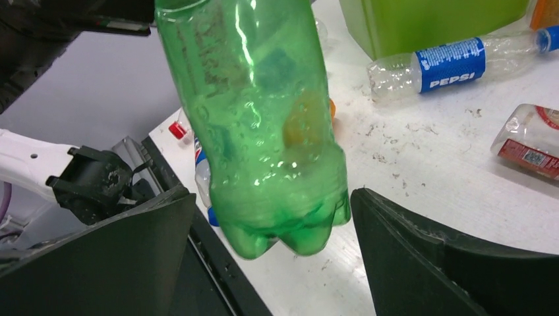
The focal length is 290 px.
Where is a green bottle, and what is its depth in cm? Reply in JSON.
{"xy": [241, 45], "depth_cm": 9.5}
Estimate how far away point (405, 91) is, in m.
0.406
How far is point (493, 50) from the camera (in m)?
0.358
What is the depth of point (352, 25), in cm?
54.1
